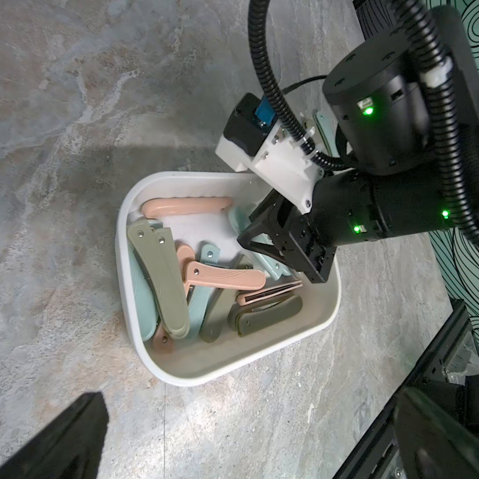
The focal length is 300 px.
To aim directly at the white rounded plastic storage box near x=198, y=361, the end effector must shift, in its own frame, down.
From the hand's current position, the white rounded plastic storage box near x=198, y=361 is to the left.
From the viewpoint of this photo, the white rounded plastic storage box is 26.1 cm away.
